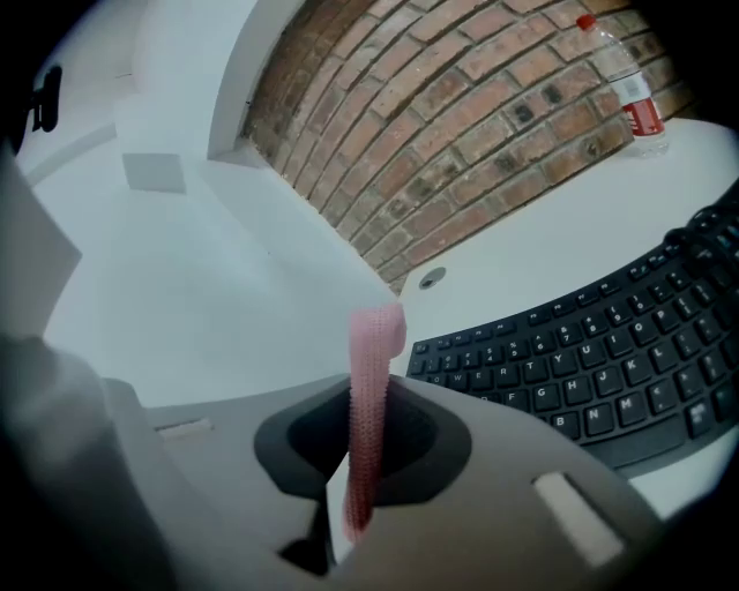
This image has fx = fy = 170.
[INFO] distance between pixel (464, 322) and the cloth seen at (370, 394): 17.4 cm.
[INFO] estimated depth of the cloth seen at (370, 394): 7.8 cm.
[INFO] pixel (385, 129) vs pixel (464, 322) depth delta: 7.7 cm.
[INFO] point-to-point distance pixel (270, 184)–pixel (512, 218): 61.7 cm.
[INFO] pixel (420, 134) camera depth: 26.3 cm.
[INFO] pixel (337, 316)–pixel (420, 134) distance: 44.4 cm.
